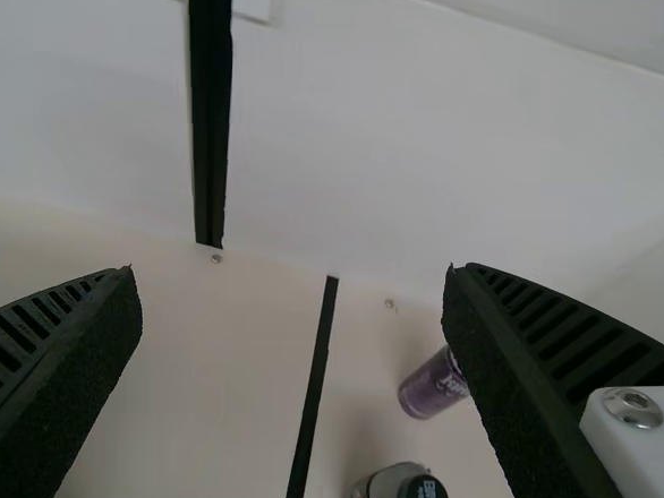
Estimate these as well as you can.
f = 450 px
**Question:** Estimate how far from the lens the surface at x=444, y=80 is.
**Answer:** 38.6 cm

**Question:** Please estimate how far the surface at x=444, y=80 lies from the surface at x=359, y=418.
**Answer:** 39.5 cm

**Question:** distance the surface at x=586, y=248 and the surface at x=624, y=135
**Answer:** 16.7 cm

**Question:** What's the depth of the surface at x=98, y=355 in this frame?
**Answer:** 9.1 cm

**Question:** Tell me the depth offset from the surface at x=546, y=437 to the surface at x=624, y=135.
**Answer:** 33.8 cm

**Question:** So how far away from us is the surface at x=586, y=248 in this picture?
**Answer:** 53.0 cm

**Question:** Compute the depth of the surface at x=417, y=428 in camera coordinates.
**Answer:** 55.7 cm

